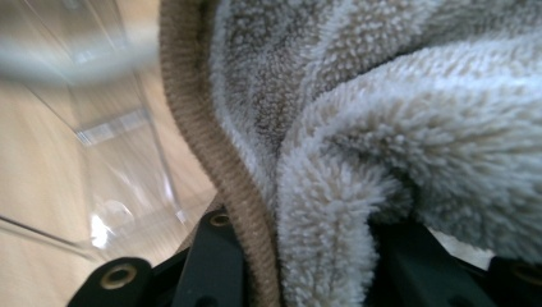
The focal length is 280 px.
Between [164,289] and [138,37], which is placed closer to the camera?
[164,289]

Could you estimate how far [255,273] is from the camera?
2.49 inches

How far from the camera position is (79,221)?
0.452 feet

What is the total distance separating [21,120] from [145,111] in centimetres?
7.6

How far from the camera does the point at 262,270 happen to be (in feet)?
0.209

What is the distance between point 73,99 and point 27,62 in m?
0.058

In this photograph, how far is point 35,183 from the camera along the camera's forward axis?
0.149 meters

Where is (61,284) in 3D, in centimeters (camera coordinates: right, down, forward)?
(-9.3, 5.9, 12.3)

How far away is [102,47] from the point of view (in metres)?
0.205

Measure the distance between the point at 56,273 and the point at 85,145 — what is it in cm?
7.0

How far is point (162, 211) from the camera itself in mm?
140

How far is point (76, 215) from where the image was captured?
0.140 m

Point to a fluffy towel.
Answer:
[384, 127]

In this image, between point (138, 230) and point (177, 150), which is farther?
point (177, 150)

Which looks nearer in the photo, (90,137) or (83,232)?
(83,232)

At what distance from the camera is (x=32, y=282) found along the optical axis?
0.124 m

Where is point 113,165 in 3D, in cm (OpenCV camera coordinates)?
(-8.8, 0.7, 15.4)

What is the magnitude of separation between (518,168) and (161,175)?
145 millimetres
